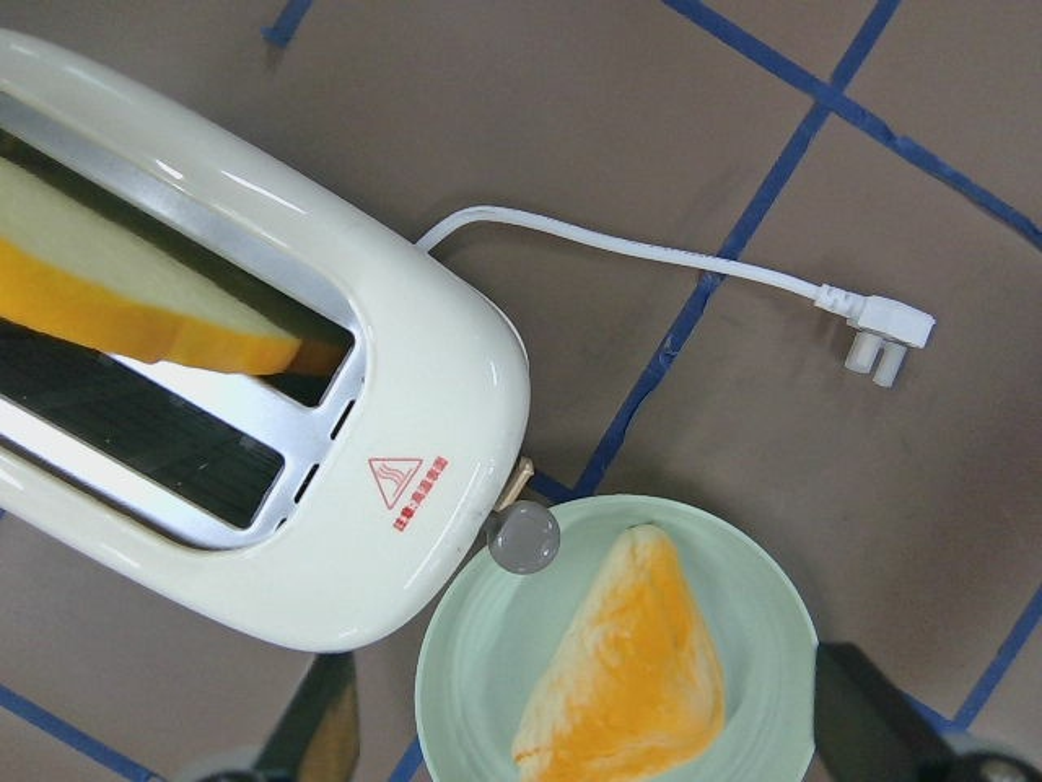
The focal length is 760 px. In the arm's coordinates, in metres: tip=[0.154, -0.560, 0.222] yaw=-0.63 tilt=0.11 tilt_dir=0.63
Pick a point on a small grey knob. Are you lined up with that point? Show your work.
Small grey knob: at (523, 530)
Where the gripper would land: (552, 566)
Error right in the picture: about -0.009 m
Error up in the picture: about 0.013 m
Picture right, in the arm's axes = (cos(yaw), sin(yaw)) = (cos(-0.63), sin(-0.63)) = (0.808, -0.589)
Picture up, in the arm's axes = (-sin(yaw), cos(yaw)) = (0.589, 0.808)
Move = error right * picture right + error up * picture up = -0.009 * (0.808, -0.589) + 0.013 * (0.589, 0.808) = (0.000, 0.016) m
New position = tip + move = (0.154, -0.560) + (0.000, 0.016) = (0.154, -0.544) m
Distance to move = sqrt(0.000^2 + 0.016^2) = 0.016 m
Lined up (within 0.02 m)? 0.016 < 0.02, so yes
